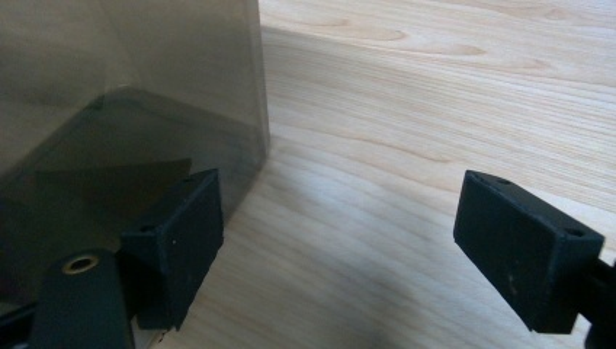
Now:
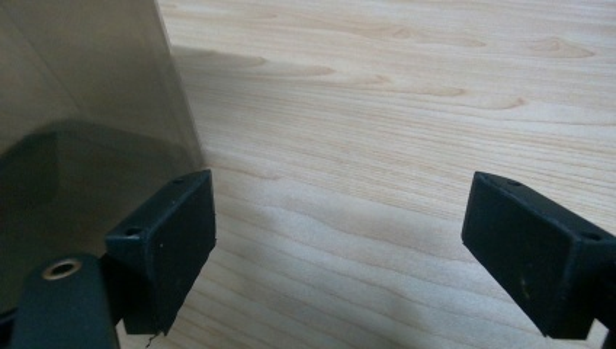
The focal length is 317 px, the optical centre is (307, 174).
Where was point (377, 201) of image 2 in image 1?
[565, 196]
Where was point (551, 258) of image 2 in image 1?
on the gripper
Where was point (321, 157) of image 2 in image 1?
[493, 144]
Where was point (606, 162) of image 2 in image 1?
out of view
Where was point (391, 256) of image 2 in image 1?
hidden
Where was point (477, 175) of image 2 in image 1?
on the gripper
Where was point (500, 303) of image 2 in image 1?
out of view
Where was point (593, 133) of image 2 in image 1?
out of view
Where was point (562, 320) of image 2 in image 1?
on the gripper
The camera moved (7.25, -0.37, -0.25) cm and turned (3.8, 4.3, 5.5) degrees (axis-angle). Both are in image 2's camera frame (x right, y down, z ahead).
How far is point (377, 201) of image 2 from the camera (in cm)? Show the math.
Match in image 1: (565, 196)
Lens distortion: small
With the camera's turn undone = (565, 196) rotated by (-3.8, -4.3, -5.5) degrees = (530, 193)
Shift in x = 530 - 377 = 153 px
Pixels from centre = 530 - 307 = 223 px
Depth = (focal length · move right - pixels from centre · move ahead) / shift = (317 · 7.25 - 223 · (-0.25)) / 153 = (2298.25 - (-55.75)) / 153 = 2354 / 153 = 15.4 cm
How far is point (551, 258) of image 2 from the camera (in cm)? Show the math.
Match in image 1: it moves with the camera, so can't triangulate
Depth by eye ≈ 6.7 cm
